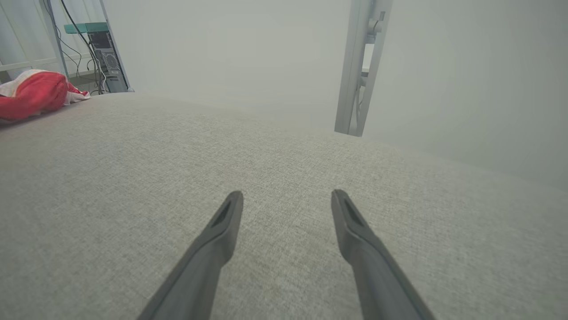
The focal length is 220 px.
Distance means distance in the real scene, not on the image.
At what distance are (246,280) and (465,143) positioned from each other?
0.522 metres

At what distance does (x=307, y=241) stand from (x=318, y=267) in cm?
1.6

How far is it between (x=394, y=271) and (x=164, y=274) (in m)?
0.100

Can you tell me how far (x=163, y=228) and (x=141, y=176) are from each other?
0.068 m

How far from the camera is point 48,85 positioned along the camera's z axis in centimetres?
31.1

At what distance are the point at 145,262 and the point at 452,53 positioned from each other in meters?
0.531

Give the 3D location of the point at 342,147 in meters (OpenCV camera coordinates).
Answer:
(0.065, -0.014, 0.239)

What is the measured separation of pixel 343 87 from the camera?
0.517 m

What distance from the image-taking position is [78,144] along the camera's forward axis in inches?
8.62

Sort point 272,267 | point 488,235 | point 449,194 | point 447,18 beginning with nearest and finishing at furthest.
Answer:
point 272,267, point 488,235, point 449,194, point 447,18

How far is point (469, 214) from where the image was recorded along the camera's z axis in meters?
0.150

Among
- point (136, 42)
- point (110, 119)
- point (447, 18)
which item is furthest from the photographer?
point (136, 42)

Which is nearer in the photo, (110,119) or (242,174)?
(242,174)

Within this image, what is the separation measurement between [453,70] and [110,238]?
1.775 ft

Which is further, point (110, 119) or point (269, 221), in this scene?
point (110, 119)

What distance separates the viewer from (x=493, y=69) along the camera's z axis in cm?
36.5

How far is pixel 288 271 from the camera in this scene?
10.7cm

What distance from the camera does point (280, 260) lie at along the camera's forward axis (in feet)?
0.368

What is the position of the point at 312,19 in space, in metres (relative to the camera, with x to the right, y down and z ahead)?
(0.065, -0.312, 0.480)

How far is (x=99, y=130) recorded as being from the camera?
25.3 centimetres

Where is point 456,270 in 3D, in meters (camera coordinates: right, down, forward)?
(0.090, 0.057, 0.111)

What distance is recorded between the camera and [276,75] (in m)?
0.589

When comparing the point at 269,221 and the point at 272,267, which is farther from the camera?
the point at 269,221
